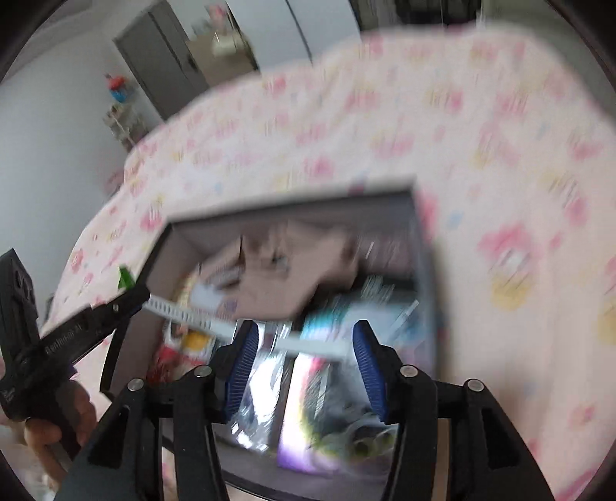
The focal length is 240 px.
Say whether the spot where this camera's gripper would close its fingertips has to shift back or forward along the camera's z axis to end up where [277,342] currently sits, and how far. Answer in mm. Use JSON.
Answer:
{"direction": "forward", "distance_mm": 65}

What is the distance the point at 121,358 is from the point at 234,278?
6.60 inches

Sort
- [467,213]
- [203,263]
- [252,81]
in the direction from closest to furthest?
[467,213]
[203,263]
[252,81]

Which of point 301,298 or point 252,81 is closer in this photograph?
point 301,298

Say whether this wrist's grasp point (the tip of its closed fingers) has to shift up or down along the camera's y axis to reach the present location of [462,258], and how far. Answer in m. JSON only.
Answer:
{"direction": "up", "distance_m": 0.035}

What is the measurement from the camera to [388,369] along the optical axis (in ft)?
0.249

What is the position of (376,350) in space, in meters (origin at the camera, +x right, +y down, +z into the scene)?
(0.030, 0.038, 0.088)

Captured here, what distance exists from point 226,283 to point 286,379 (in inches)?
4.94

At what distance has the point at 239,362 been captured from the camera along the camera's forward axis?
0.085 meters

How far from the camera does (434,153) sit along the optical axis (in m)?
0.299

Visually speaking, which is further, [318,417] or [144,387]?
[318,417]

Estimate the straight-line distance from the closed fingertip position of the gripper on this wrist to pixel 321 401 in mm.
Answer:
75

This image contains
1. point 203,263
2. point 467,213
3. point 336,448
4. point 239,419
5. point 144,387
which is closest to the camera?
point 144,387

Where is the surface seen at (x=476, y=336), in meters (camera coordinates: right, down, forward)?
(0.151, 0.069, 0.156)

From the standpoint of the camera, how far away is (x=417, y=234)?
0.178 metres

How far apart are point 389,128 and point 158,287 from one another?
0.455m

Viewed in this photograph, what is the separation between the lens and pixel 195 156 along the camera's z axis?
56.7cm

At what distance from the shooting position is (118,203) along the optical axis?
22.51 inches

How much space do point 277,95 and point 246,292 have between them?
0.603 metres

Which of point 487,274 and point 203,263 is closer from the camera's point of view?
point 487,274

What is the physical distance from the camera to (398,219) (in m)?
0.203

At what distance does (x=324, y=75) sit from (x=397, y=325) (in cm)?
63.6

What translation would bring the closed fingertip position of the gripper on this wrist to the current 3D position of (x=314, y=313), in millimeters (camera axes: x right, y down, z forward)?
(8, 12, 69)

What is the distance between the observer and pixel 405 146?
334mm

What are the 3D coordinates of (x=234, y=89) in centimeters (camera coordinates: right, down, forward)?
(-23.2, -55.9, 61.3)

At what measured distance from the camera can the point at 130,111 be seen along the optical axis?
1.469m

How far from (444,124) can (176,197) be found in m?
0.549
